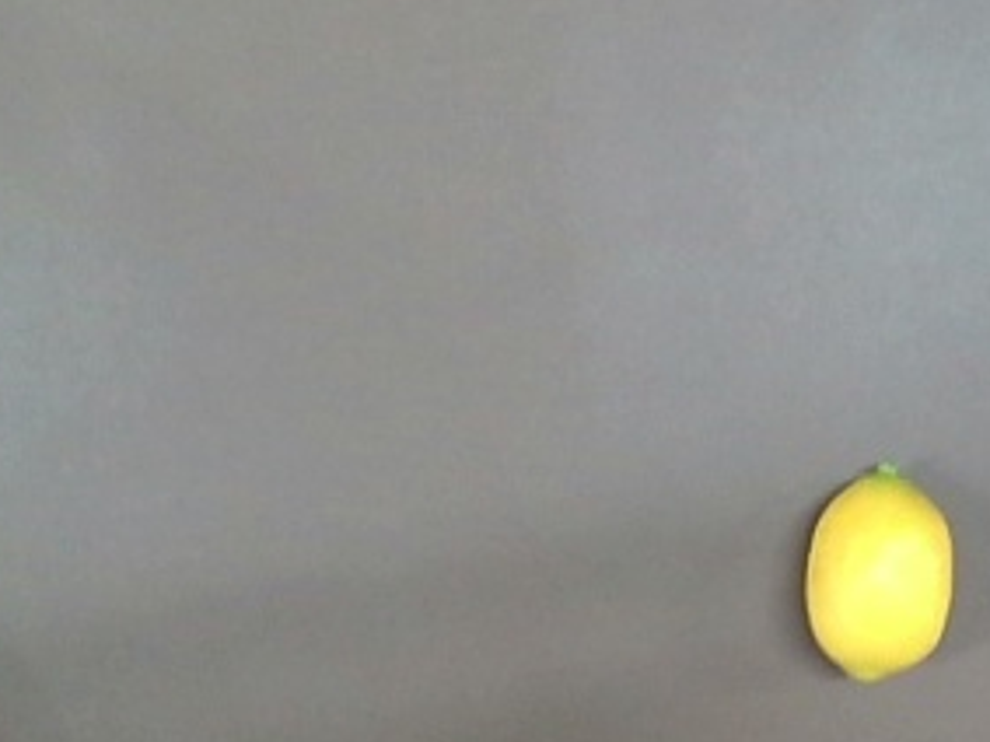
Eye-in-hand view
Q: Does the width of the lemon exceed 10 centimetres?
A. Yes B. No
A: B.
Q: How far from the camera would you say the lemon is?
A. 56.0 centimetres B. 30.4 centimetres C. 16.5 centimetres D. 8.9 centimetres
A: A.
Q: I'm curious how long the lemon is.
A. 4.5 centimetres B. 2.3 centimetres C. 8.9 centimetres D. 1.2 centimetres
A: C.
